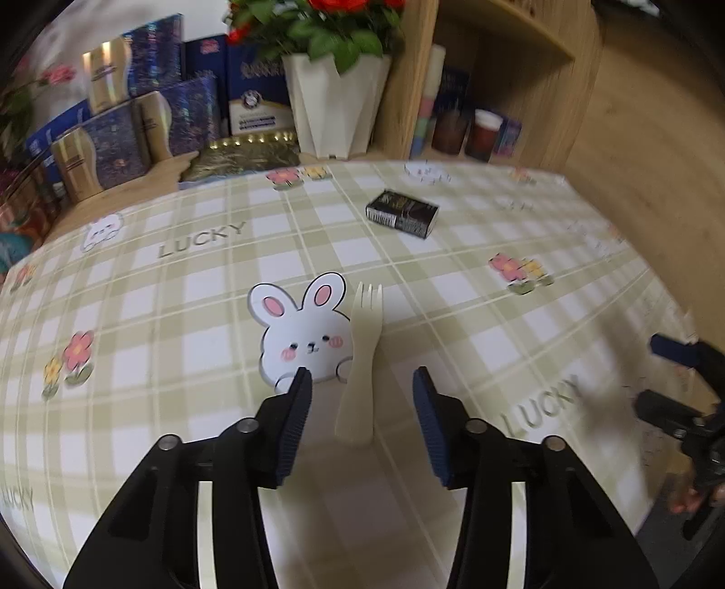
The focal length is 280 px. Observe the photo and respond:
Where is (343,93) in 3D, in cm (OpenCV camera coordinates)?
(-2.4, -30.2, 32.4)

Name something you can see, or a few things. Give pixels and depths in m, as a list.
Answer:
- cream plastic fork [362,357]: 0.173 m
- white flower pot [333,104]: 0.337 m
- small black box [403,212]: 0.254 m
- checked tablecloth [190,317]: 0.176 m

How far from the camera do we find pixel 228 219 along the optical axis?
0.827 feet

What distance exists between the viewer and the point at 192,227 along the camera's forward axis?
9.51 inches

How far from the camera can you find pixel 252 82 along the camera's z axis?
423 millimetres

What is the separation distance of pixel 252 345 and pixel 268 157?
38.6 centimetres

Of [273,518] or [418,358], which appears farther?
[418,358]

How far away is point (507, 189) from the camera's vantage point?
0.390 metres

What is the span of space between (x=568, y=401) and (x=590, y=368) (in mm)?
53

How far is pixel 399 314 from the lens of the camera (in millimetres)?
199

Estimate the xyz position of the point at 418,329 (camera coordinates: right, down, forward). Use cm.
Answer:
(4.1, 2.0, 19.3)

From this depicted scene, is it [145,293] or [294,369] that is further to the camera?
[145,293]

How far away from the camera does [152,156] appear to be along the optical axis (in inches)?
15.97

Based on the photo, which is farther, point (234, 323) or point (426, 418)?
point (234, 323)

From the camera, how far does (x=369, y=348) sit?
178mm

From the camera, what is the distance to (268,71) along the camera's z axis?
1.363 feet

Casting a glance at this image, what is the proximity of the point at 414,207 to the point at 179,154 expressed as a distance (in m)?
0.518

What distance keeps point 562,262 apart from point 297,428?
347 mm
